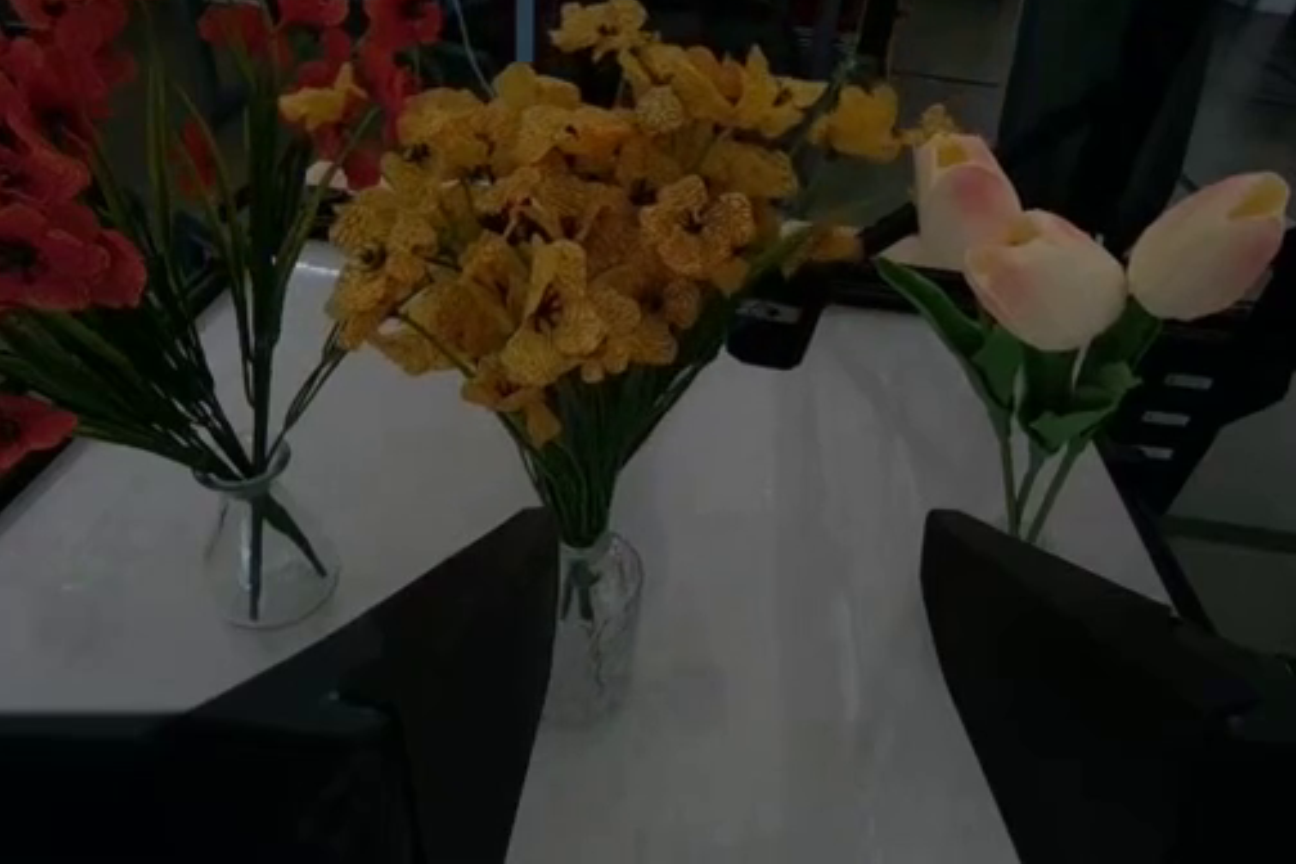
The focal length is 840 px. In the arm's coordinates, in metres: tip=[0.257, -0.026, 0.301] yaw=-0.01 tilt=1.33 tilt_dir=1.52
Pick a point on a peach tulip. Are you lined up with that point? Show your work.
Peach tulip: pixel (1209, 245)
Spot straight below the gripper: below the picture
Gap right in the picture ≈ 0.134 m
Gap up in the picture ≈ 0.127 m
Picture right, in the arm's axes = (cos(yaw), sin(yaw)) = (cos(-0.01), sin(-0.01)) = (1.000, -0.010)
Picture up, in the arm's axes = (-sin(yaw), cos(yaw)) = (0.010, 1.000)
Move = gap right × picture right + gap up × picture up = 0.134 × (1.000, -0.010) + 0.127 × (0.010, 1.000) = (0.135, 0.126) m
Target = tip + move = (0.257, -0.026) + (0.135, 0.126) = (0.392, 0.100) m
Distance to move = √(0.135² + 0.126²) = 0.185 m
Lined up (within 0.02 m)? 0.185 ≥ 0.02, so no
